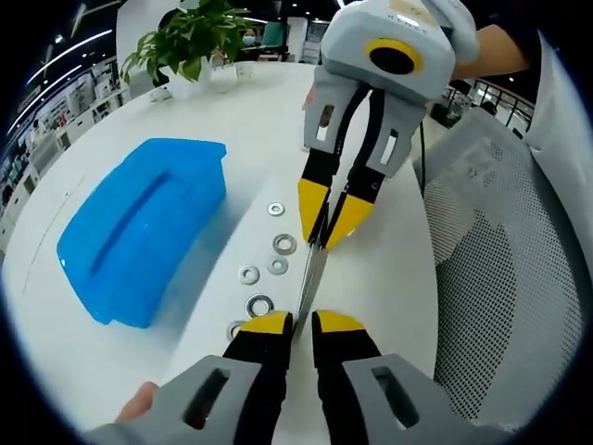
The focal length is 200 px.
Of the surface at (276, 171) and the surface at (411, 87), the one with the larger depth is the surface at (276, 171).
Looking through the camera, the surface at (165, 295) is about 4.6 in away.
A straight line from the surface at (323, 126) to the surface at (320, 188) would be 1.8 in long.
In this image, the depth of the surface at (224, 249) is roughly 5.9 in.
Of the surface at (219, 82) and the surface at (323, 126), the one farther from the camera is the surface at (219, 82).
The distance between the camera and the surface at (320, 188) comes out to 5.1 in.
